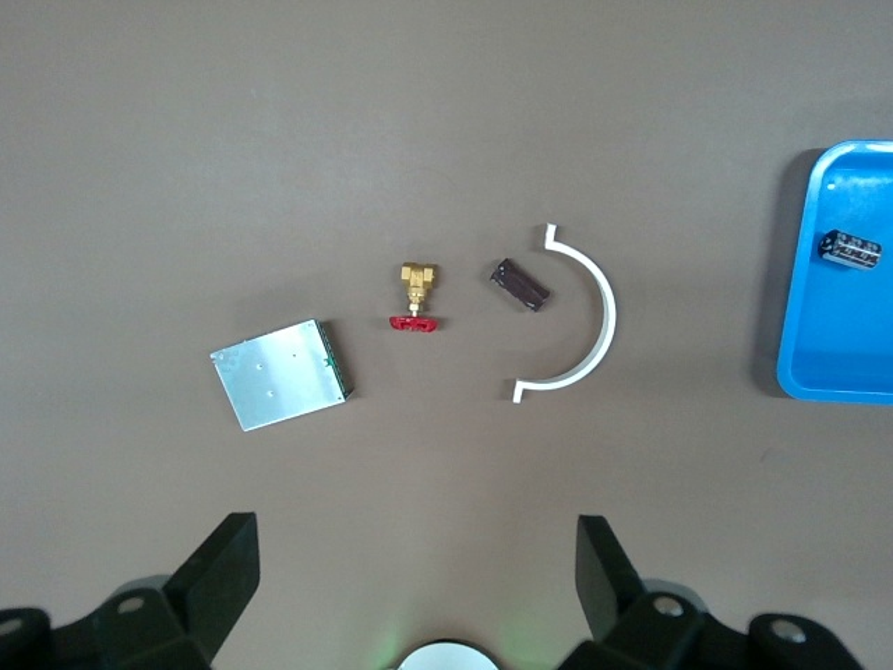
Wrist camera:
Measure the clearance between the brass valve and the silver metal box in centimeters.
9.6
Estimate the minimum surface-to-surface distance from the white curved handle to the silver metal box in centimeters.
18.5
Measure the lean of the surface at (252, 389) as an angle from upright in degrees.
89
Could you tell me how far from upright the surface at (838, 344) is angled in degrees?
89
